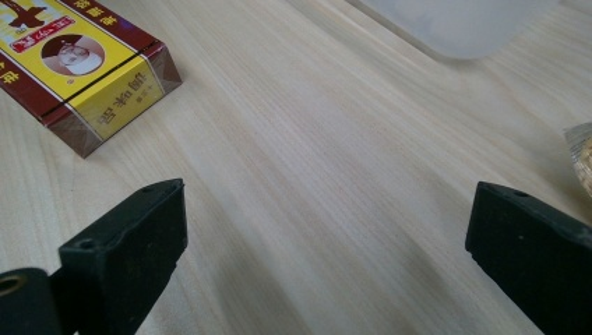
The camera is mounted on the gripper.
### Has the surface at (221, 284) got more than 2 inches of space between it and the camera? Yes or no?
yes

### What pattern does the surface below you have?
It has a pale wood grain with fine streaks running diagonally.

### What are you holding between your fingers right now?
Nothing

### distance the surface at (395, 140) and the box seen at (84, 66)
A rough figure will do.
5 inches

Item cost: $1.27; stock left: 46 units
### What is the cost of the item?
$1.27

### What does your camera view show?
Two black gripper fingers are open over a pale wood-grain surface, with a yellow and maroon box at the upper left, part of a translucent whitish container at the top, and a bit of a clear package at the right edge.

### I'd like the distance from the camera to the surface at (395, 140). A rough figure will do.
5 inches

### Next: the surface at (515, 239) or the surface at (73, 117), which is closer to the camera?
the surface at (515, 239)

